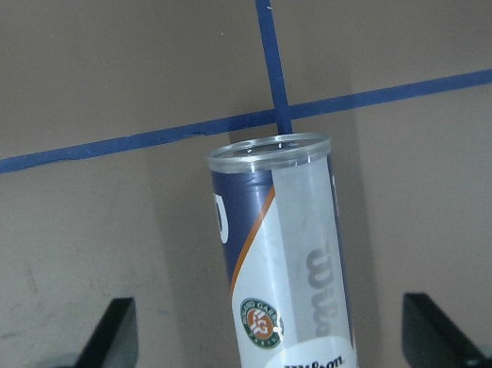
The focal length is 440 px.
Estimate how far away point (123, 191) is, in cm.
30.3
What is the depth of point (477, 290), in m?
0.32
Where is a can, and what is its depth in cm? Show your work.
Location: (274, 198)
Edges: (227, 264), (340, 251)
Span in the image = √((340 − 227)² + (264 − 251)²) = 114 px
Physical span ≈ 6.6 cm
Distance from the camera = focal length × physical span / span in the image = 440 × 6.6 / 114 = 25.5 cm
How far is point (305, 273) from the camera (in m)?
0.24
